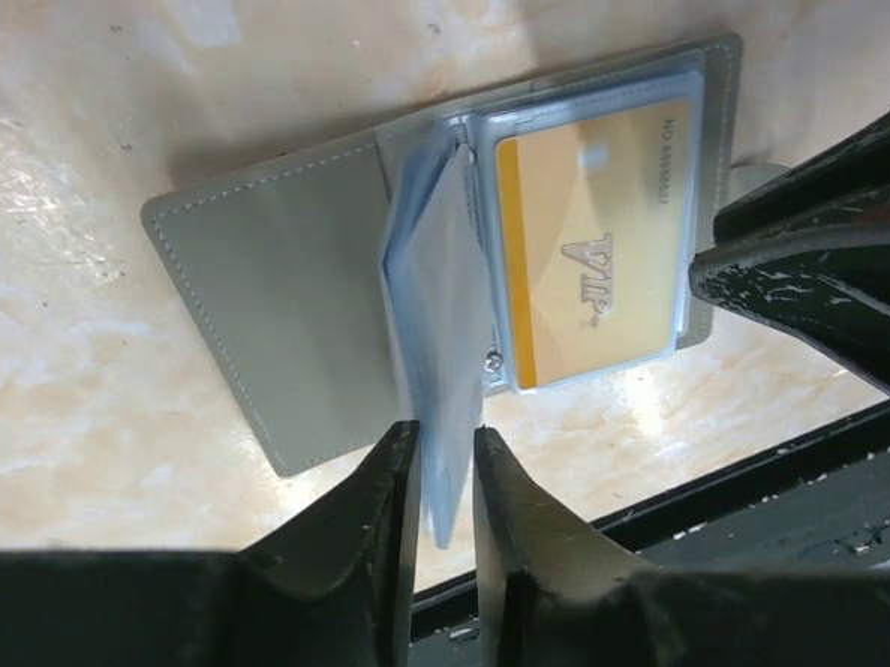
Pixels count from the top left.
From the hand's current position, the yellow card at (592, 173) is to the right.
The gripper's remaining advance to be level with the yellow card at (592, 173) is 3 inches.
